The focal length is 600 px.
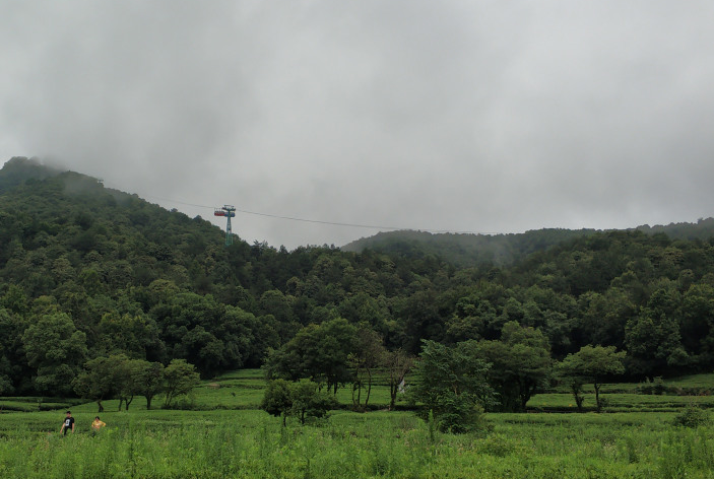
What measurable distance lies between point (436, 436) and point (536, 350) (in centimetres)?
3330

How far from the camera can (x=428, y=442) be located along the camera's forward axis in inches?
528

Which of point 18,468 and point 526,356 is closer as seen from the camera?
point 18,468

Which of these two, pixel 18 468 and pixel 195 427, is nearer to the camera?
pixel 18 468

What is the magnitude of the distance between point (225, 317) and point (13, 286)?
2568cm

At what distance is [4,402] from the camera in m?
46.1

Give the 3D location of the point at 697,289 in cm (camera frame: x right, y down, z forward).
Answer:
(3768, 552, 7162)

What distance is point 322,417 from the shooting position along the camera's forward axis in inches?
1160

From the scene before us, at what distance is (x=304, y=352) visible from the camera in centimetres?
5286

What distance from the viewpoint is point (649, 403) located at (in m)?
45.1

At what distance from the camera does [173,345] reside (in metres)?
74.2

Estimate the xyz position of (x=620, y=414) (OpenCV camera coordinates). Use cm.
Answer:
(1577, 1057, 3877)

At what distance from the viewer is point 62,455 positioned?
9983 millimetres

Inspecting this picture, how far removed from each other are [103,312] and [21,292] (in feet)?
30.9

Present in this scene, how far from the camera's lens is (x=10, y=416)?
35407mm

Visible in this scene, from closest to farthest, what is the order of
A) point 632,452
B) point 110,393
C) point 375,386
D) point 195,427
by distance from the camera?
point 632,452
point 195,427
point 110,393
point 375,386

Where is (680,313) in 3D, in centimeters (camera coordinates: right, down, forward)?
(3464, 785, 6911)

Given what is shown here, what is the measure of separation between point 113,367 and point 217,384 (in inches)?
850

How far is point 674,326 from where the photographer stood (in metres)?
66.9

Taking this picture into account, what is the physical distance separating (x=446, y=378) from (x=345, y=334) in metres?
23.8

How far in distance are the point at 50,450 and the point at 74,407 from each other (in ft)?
133

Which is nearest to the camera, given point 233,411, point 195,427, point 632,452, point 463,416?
point 632,452
